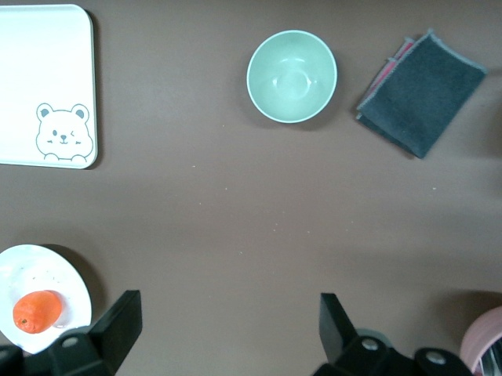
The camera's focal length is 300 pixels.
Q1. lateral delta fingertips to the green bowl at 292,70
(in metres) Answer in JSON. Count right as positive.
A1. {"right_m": 0.071}

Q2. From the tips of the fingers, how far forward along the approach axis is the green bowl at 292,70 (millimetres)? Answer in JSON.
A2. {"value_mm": 302}

